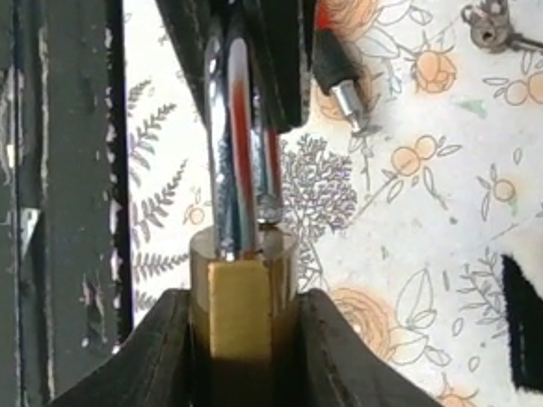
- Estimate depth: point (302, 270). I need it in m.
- About 0.353 m.
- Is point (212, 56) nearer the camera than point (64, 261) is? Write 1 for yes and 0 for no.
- 1
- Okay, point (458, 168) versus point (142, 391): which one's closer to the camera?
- Point (142, 391).
